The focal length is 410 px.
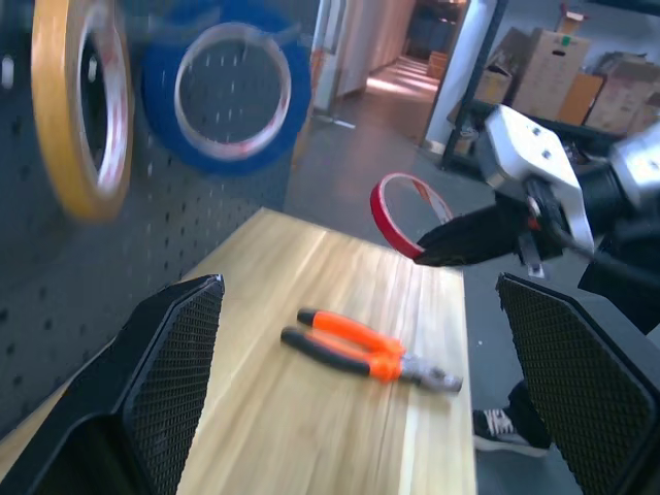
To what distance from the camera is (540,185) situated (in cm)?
20.7

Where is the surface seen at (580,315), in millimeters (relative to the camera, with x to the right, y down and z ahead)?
(46, 12, 74)

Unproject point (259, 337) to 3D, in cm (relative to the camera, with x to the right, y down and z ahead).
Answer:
(-6.1, 7.4, 35.4)

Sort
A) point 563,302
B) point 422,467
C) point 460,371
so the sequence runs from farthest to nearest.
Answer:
point 460,371 → point 422,467 → point 563,302

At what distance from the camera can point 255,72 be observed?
0.40 meters

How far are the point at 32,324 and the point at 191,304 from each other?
207mm

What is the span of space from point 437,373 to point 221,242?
0.883 feet

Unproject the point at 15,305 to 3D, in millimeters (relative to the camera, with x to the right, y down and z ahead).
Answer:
(-168, 28, 215)

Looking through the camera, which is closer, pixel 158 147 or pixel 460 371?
pixel 158 147

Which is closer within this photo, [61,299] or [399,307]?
[61,299]

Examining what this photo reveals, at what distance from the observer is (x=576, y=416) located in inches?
2.85

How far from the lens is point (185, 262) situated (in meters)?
0.39

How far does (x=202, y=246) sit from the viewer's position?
1.359 ft

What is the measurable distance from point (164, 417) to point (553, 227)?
0.662 feet

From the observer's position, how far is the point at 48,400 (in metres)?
0.26

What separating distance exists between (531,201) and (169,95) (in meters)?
0.21

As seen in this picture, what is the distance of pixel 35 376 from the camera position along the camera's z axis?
0.803 ft

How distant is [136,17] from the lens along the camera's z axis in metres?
0.22

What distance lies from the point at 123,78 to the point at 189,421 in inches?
7.59

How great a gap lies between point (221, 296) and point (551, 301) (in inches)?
2.98

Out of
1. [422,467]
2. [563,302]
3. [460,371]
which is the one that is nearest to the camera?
[563,302]

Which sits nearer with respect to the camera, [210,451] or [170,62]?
[170,62]

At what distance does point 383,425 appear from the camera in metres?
0.30
